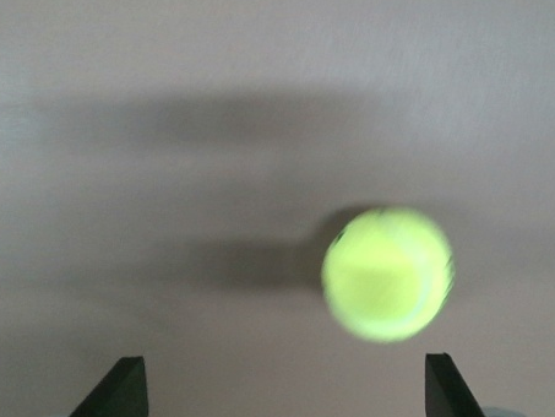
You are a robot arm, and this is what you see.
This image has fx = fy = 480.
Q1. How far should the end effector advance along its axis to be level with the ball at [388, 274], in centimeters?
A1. I'd say 6.8 centimeters.

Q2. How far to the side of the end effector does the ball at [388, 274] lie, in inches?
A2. Close to 1.8 inches to the right.

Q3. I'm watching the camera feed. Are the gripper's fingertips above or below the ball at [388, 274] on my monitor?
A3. In the shot, the gripper's fingertips are below the ball at [388, 274].

